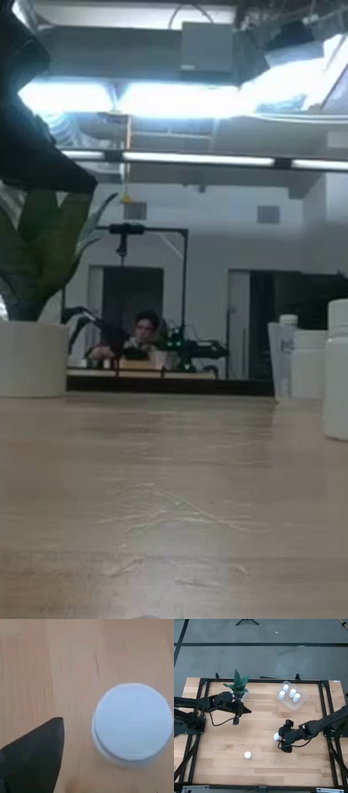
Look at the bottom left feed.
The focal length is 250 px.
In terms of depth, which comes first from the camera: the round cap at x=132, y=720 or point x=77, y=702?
the round cap at x=132, y=720

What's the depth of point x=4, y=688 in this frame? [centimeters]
roughly 19.5 cm

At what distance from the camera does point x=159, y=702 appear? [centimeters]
roughly 10.6 cm

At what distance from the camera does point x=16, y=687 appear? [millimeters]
roughly 195 mm

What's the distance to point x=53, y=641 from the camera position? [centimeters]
roughly 20.2 cm

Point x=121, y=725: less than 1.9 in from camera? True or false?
false

